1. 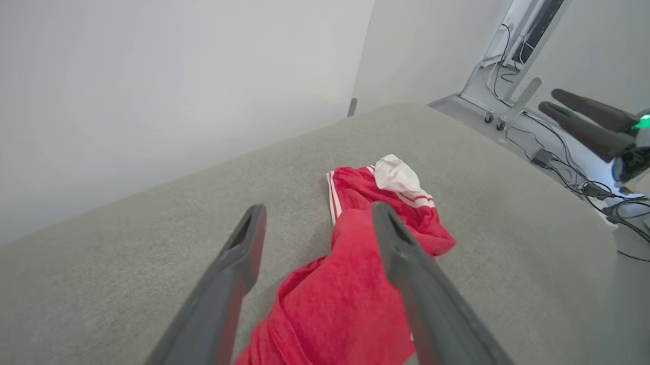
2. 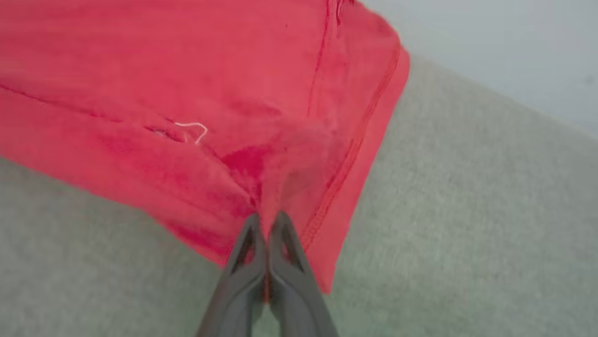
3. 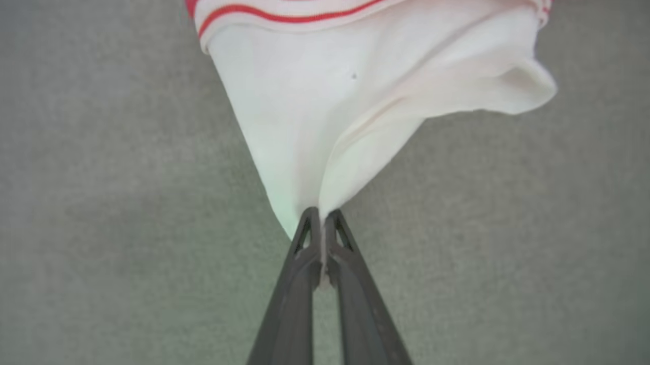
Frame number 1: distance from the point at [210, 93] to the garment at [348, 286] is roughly 0.40 metres
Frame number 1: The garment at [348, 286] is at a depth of 0.23 metres.
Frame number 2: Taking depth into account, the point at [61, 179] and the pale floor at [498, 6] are 0.39 metres apart.
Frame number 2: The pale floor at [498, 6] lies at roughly 0.33 metres from the camera.
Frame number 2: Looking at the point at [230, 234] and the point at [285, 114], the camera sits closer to the point at [230, 234].
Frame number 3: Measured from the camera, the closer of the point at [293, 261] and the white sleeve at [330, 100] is the point at [293, 261].
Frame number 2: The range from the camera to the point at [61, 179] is 0.13 metres.
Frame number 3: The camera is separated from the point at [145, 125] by 0.14 metres.
